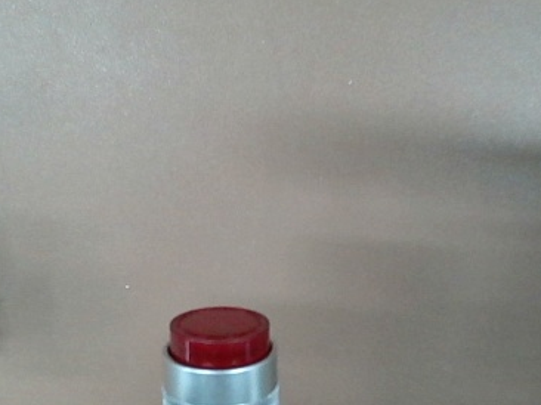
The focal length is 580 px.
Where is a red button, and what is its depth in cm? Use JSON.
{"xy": [212, 339], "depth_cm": 12.7}
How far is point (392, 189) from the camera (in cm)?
28.0
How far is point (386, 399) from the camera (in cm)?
31.1
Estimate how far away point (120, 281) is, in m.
0.292
